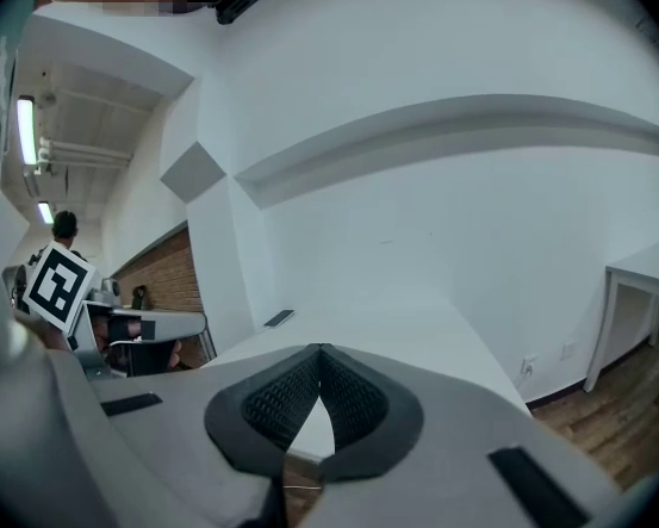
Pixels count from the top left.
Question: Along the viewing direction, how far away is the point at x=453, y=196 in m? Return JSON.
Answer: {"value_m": 0.578}

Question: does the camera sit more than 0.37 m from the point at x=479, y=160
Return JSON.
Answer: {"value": true}

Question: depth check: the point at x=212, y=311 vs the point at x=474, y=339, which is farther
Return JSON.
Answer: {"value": "point at x=212, y=311"}

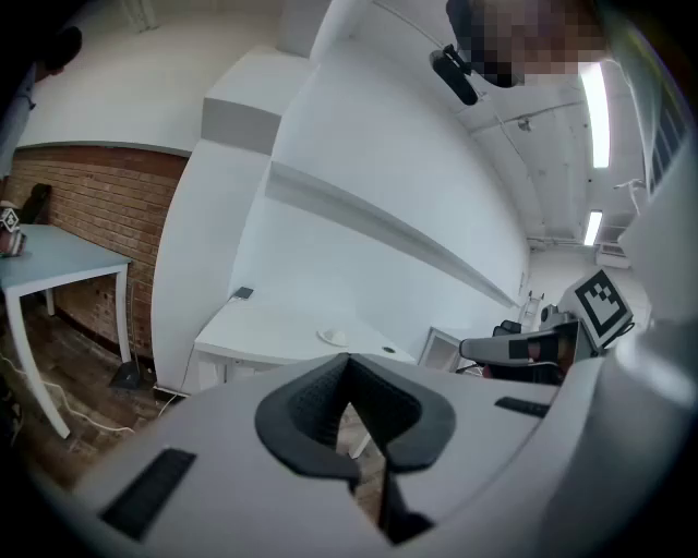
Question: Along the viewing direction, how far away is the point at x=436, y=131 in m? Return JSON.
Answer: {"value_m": 1.139}

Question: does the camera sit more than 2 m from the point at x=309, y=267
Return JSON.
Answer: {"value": false}

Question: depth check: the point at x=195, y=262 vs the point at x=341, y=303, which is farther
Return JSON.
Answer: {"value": "point at x=341, y=303"}

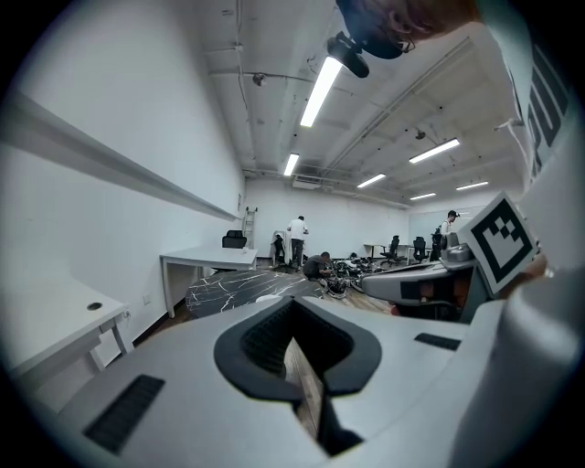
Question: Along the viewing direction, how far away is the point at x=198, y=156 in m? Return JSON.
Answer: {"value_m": 1.485}

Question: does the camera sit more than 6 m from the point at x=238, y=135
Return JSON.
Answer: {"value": false}

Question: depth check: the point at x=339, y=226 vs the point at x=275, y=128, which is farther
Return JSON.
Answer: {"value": "point at x=339, y=226"}

